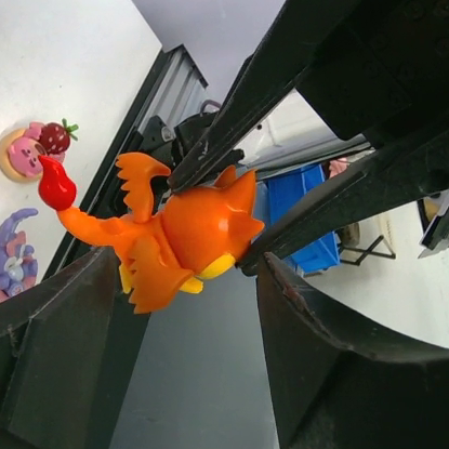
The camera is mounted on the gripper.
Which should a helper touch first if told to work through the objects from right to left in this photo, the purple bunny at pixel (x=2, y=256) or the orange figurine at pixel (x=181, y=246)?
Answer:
the orange figurine
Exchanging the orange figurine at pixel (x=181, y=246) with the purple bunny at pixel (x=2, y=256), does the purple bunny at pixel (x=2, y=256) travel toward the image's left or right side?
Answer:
right
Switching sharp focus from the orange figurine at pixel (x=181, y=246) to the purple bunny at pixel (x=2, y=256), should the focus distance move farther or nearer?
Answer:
farther
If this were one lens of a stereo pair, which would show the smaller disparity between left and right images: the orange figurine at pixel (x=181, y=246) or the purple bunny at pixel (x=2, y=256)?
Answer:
the purple bunny
